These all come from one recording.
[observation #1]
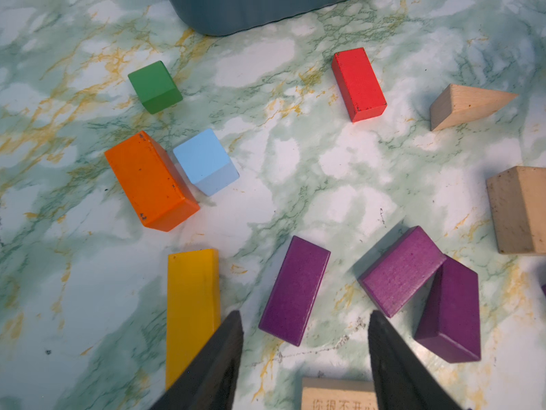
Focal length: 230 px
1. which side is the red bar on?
Right
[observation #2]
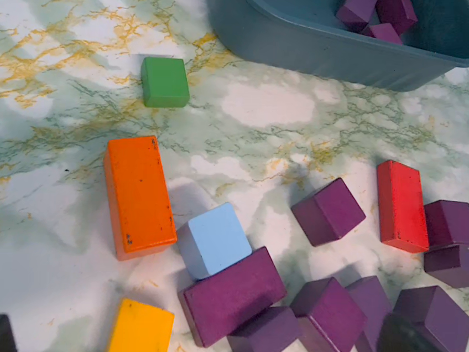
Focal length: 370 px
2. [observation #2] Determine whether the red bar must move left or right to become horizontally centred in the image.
Left
